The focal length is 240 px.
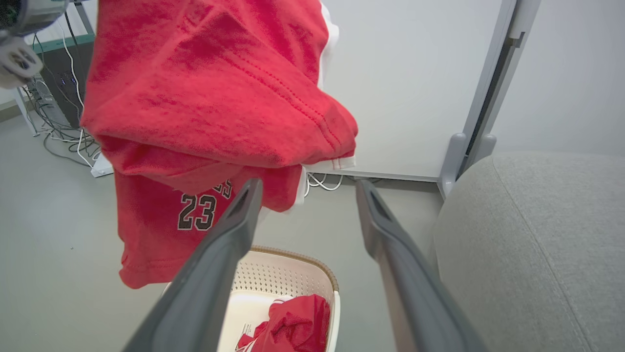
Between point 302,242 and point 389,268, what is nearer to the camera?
point 389,268

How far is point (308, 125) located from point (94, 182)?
4.244 feet

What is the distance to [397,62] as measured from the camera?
613 millimetres

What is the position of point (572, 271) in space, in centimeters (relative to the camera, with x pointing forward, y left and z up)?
(22.1, -26.2, -9.8)

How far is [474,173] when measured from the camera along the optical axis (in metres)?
0.423

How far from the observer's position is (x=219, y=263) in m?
0.068

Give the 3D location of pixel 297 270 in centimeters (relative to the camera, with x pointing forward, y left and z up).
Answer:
(49.3, 2.7, -20.1)

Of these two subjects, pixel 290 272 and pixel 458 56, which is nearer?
pixel 290 272

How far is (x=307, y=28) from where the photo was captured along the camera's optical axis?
0.450 ft

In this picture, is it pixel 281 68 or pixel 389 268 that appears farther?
pixel 281 68

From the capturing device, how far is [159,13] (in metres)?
0.109

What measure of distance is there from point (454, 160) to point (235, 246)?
2.670 ft

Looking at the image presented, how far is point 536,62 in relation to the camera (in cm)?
54.3

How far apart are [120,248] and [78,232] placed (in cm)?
21.5

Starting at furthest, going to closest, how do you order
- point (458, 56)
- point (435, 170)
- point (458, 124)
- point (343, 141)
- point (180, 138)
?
point (435, 170)
point (458, 124)
point (458, 56)
point (343, 141)
point (180, 138)

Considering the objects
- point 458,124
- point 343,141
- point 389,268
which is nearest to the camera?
point 389,268

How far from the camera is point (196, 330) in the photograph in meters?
0.055

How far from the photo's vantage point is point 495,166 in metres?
0.392

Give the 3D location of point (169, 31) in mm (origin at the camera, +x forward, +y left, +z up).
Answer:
(109, 66, 67)

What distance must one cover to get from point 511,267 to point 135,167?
374 millimetres

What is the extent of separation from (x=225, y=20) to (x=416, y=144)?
2.390 feet

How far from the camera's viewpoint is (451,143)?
705 mm

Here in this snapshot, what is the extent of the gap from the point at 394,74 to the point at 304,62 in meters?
0.574
